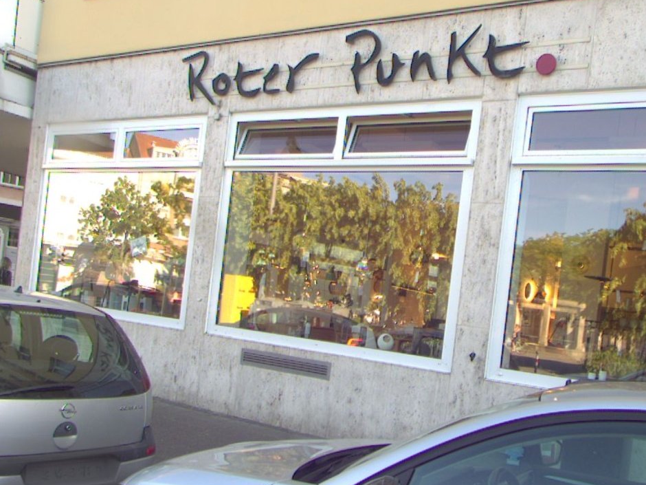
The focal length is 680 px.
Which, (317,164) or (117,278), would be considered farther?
(117,278)

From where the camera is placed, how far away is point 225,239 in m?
8.30

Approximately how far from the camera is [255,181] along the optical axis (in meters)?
8.89

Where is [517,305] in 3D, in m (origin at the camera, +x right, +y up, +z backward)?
(1.92, -0.59, -6.54)

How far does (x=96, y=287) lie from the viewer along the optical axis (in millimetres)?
11344

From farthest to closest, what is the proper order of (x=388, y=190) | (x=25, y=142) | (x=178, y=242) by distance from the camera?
(x=178, y=242), (x=388, y=190), (x=25, y=142)

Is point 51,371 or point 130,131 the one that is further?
point 130,131

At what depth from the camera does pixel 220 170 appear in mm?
8469

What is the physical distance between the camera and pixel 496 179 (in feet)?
21.2

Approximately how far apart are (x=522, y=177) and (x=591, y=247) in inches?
213

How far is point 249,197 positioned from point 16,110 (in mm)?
4295

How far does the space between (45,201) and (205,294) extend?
11.6 feet

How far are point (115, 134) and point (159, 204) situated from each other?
242 inches

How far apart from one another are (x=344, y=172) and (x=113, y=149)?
567cm

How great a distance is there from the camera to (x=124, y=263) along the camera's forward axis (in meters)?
9.82

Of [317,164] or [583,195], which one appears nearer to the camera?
[317,164]

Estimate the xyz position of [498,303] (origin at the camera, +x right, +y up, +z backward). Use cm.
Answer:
(166, -55, -630)

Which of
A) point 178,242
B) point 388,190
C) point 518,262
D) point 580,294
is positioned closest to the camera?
point 518,262

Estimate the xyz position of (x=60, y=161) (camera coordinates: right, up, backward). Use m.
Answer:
(-3.80, 1.11, -10.36)

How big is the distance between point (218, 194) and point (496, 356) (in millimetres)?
3949

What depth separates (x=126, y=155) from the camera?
963 cm

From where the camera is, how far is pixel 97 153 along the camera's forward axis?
11377mm

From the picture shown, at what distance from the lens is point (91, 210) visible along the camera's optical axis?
1126cm
